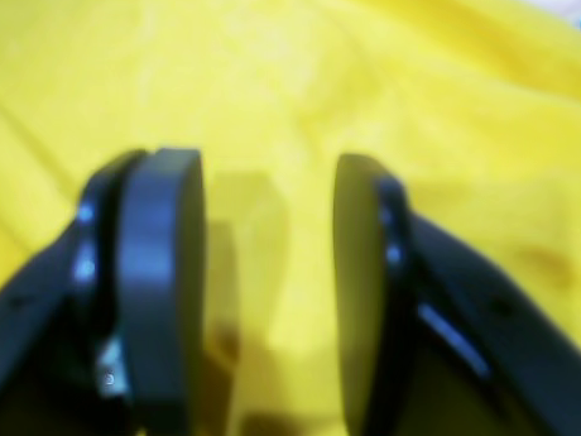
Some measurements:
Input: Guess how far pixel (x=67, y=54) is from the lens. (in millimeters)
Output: 145 millimeters
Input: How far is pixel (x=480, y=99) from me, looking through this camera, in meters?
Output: 0.152 meters
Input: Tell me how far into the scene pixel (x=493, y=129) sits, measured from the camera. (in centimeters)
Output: 15.1 centimeters
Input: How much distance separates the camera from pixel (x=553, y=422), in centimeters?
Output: 6.4 centimeters
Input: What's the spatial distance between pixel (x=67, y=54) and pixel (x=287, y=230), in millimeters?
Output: 59 millimeters
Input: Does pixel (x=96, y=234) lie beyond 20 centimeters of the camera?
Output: No
